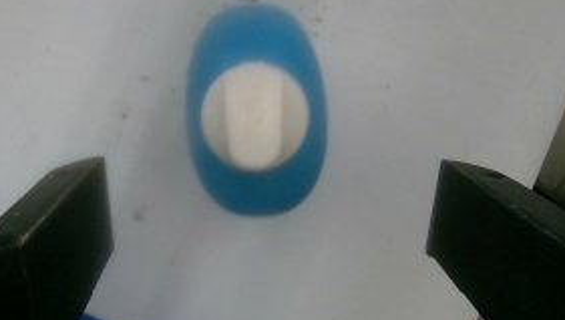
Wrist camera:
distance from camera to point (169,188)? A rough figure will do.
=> 32 cm
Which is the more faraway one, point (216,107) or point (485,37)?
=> point (485,37)
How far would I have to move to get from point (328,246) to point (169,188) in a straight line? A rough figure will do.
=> 12 cm
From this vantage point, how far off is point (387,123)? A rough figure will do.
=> 33 cm
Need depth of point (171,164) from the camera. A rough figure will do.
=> 32 cm
